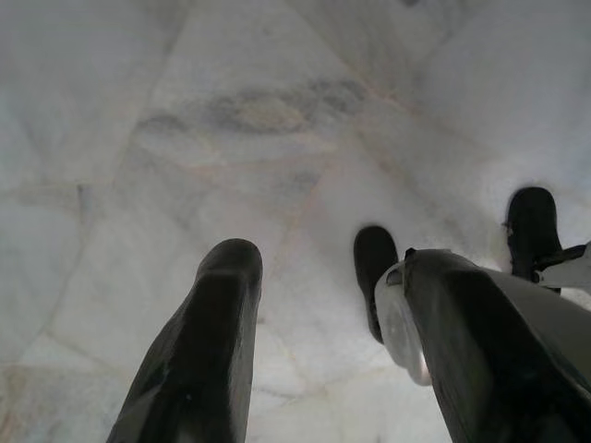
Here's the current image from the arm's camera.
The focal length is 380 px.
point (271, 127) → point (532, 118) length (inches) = 17
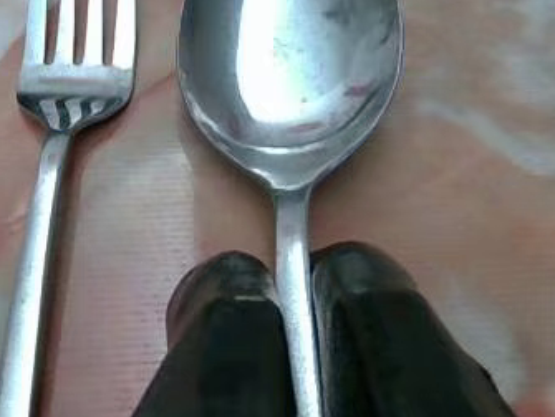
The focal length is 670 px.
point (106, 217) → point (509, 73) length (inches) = 4
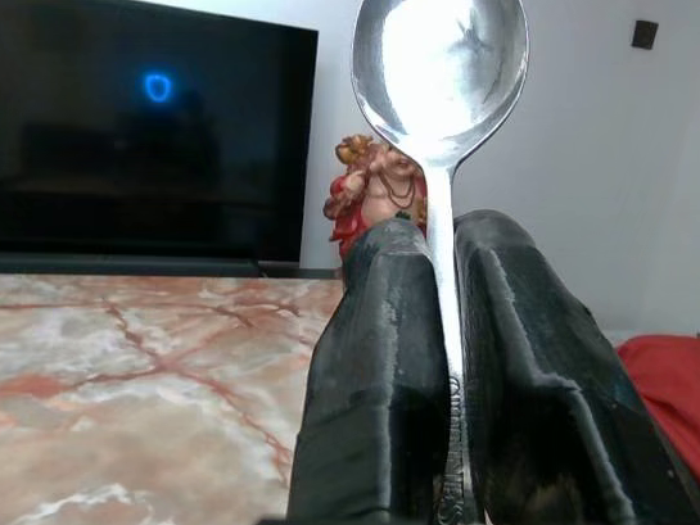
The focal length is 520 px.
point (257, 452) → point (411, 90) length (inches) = 16
